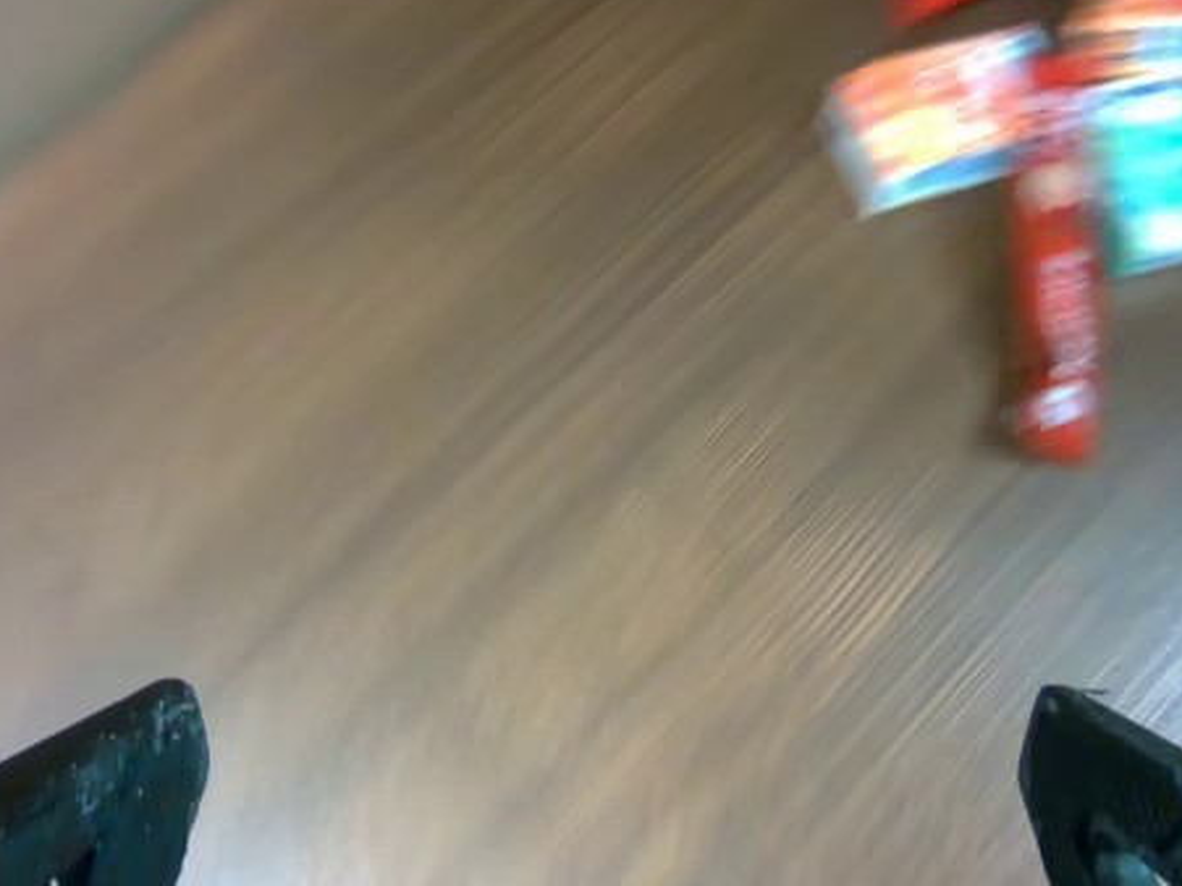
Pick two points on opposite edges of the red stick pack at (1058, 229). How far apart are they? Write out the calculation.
True size ≈ 15.5 cm
Endpoints: (1056, 459), (1061, 61)
Size in pixels = sqrt((1061 - 1056)^2 + (459 - 61)^2) = 398 px
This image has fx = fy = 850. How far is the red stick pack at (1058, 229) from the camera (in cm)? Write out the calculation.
Depth = focal length * true size / size in pixels = 850 * 15.5 / 398 = 33.1 cm
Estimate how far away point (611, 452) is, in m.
0.32
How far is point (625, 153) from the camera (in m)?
0.35
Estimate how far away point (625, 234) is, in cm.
34.4
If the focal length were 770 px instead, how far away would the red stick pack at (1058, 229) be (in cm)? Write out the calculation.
Depth = focal length * true size / size in pixels = 770 * 15.5 / 398 = 30.0 cm
